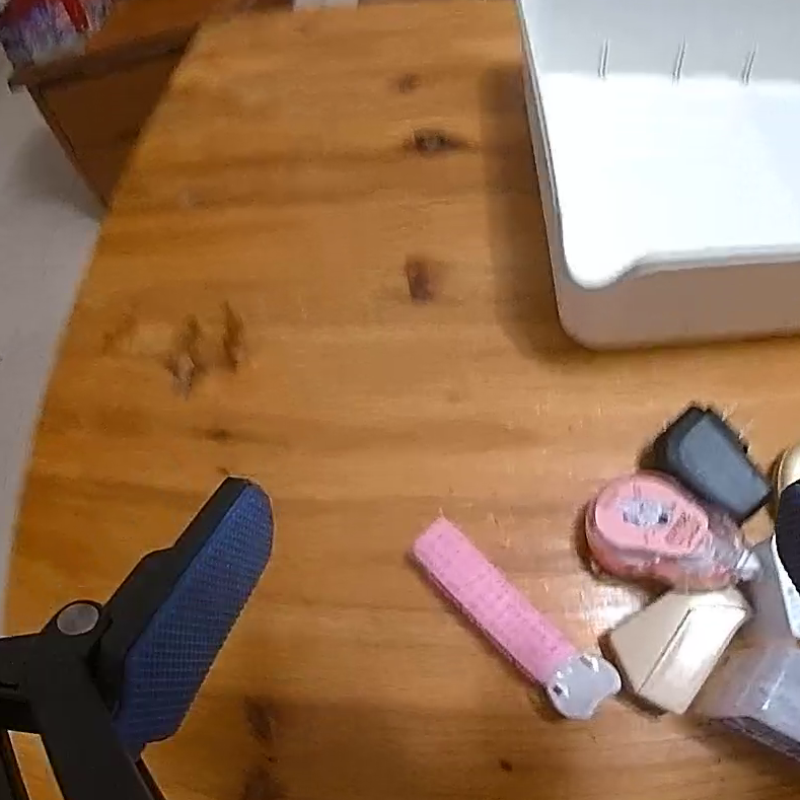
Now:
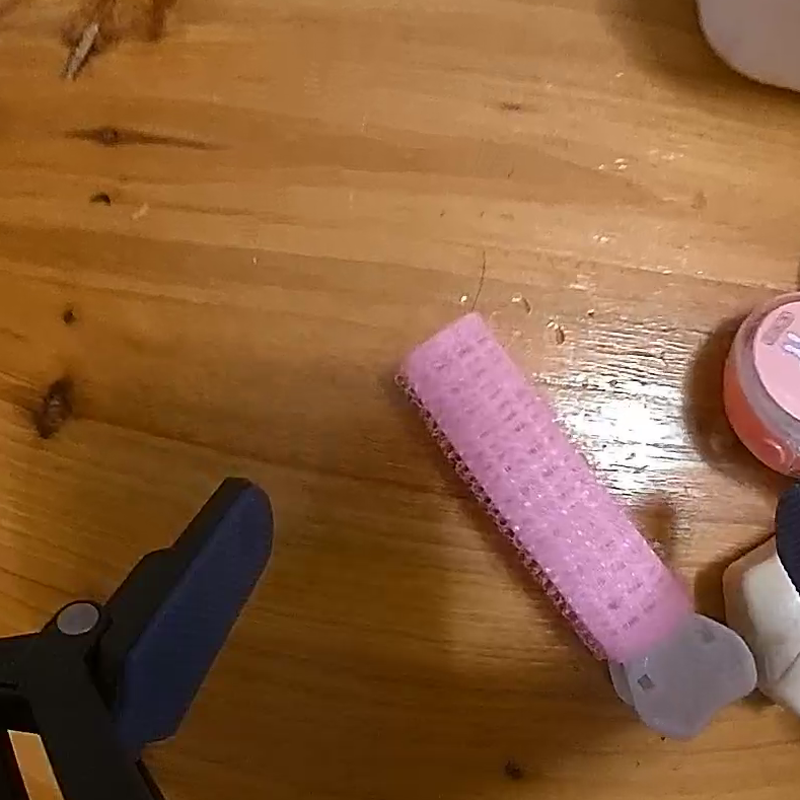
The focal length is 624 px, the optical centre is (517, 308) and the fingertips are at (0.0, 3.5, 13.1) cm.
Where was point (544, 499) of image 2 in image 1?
[494, 605]
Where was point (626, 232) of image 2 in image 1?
[528, 458]
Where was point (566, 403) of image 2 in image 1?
[503, 555]
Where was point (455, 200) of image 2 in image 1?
[430, 456]
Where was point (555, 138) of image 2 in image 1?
[481, 411]
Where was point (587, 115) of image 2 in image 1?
[498, 393]
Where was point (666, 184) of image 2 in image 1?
[548, 425]
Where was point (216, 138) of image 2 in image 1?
[290, 436]
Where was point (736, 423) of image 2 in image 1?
[593, 552]
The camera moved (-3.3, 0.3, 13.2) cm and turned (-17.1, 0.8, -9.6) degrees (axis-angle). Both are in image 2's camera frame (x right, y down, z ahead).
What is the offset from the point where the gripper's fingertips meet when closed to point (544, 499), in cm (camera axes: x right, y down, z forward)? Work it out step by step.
Same point in image 1: (494, 605)
Lens distortion: too large to triangulate
Depth by eye ≈ 11.9 cm
Right of the camera ≈ 0.5 cm
Down from the camera ≈ 3.8 cm
From the fingertips = (right, down, depth) − fingertips = (0.5, 3.8, 11.9) − (0.0, 3.5, 13.1) = (0.5, 0.3, -1.2) cm
Between the fingers? yes
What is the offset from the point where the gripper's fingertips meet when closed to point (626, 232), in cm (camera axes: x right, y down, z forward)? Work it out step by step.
Same point in image 1: (528, 458)
Lens distortion: small
Without the rotation = (528, 458) rotated by (17.1, -0.8, 9.6) degrees = (510, 269)
Shift in x = 510 − 626 = -116 px
Pixels from centre = 510 − 517 = -7 px
Depth = (focal length × move right − pixels from centre × move ahead) ÷ shift = (624 × (-3.3) − (-7) × 13.2) ÷ (-116) = (-2059.2 − (-92.4)) ÷ (-116) = -1966.8 ÷ (-116) = 17.0 cm
Right of the camera = (x − centre x) × depth ÷ focal length = (626 − 517) × 17.0 ÷ 624 = 3.0 cm
Down from the camera = (y − centre y) × depth ÷ focal length = (232 − 308) × 17.0 ÷ 624 = -2.1 cm
From the fingertips = (right, down, depth) − fingertips = (3.0, -2.1, 17.0) − (0.0, 3.5, 13.1) = (3.0, -5.6, 3.9) cm
Between the fingers? no
